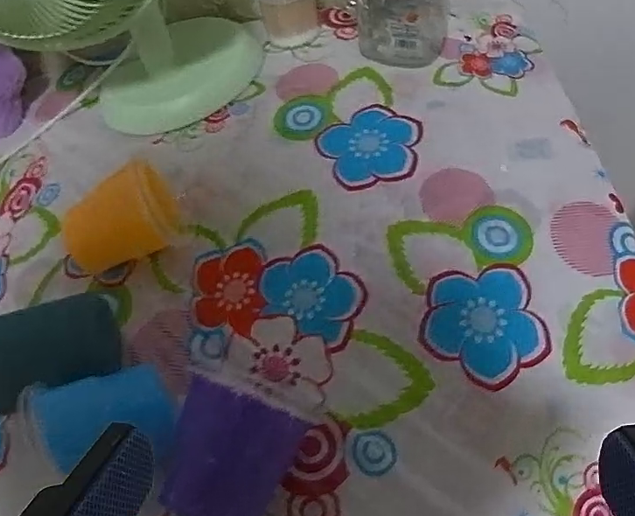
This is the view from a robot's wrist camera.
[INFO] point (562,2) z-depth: 55.4 cm
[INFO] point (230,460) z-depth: 24.6 cm
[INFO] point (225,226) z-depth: 39.8 cm
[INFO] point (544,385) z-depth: 29.0 cm
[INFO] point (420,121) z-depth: 42.9 cm
